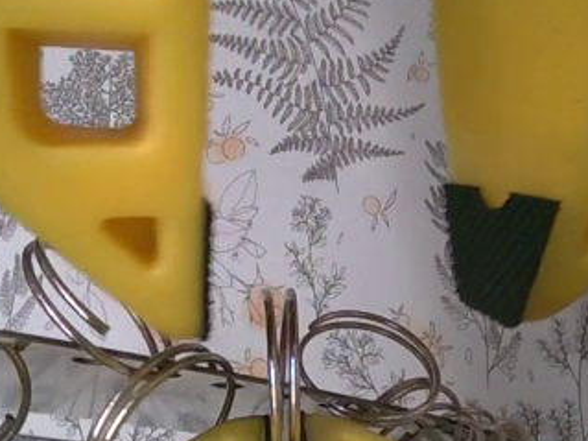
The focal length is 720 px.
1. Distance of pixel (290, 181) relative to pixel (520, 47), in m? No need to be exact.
around 0.25 m
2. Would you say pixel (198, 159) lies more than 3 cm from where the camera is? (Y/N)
Y
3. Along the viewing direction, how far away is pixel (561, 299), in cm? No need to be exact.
around 8 cm
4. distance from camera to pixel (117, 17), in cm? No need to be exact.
around 5 cm
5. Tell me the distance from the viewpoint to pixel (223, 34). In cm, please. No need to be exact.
around 34 cm
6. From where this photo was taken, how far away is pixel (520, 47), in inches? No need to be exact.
around 3 in
